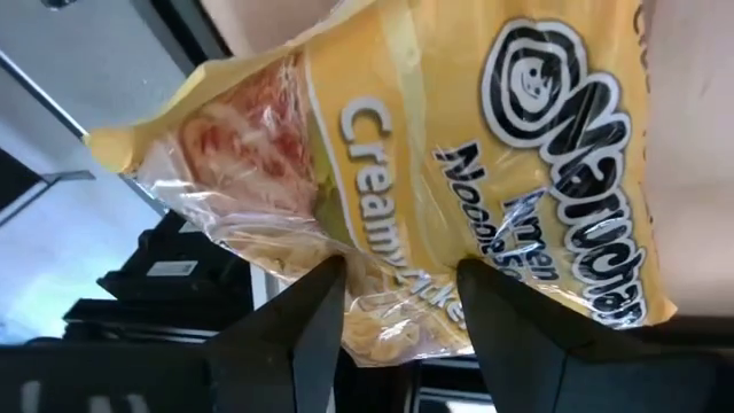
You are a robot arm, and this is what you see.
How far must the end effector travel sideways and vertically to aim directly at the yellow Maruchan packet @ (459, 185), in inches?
Move 0.4 inches to the right and 1.2 inches up to align with the yellow Maruchan packet @ (459, 185).
